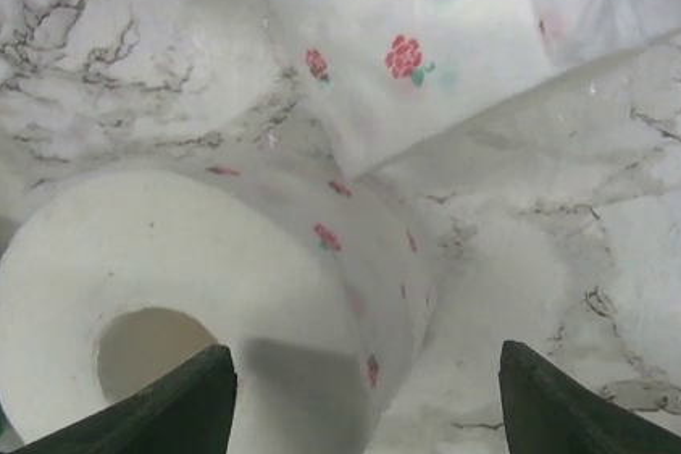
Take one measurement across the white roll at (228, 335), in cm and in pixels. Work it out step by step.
True span: about 10.3 cm
Edge pixels: (26, 224), (377, 417)
Span in the image = sqrt((377 - 26)^2 + (417 - 224)^2) = 401 px
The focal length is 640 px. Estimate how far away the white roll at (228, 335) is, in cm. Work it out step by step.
Depth = focal length * true span / span in the image = 640 * 10.3 / 401 = 16.4 cm
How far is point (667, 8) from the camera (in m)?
0.15
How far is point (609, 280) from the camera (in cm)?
24.9
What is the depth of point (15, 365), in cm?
17.3
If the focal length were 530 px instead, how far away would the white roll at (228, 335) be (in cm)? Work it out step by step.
Depth = focal length * true span / span in the image = 530 * 10.3 / 401 = 13.6 cm
